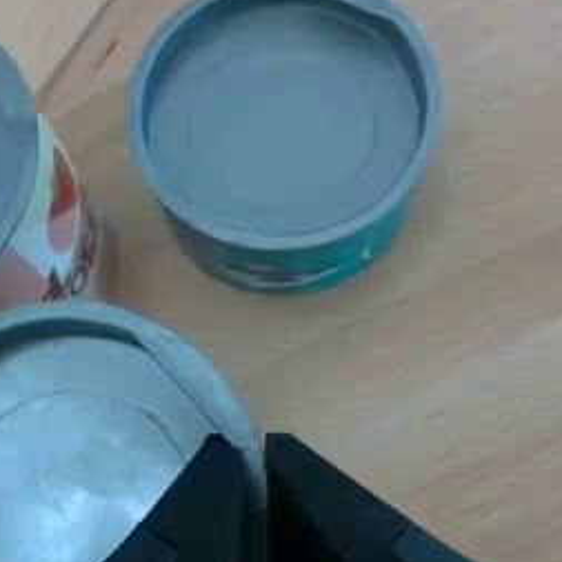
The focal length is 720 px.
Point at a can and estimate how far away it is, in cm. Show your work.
Position in the image: (283, 92)
Edge pixels: (139, 69), (417, 181)
Span in pixels = √((417 − 139)² + (181 − 69)²) = 300 px
True span ≈ 6.3 cm
Depth = focal length × true span / span in pixels = 720 × 6.3 / 300 = 15.1 cm
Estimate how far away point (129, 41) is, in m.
0.25
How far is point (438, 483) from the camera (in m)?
0.16
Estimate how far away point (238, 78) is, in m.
0.16
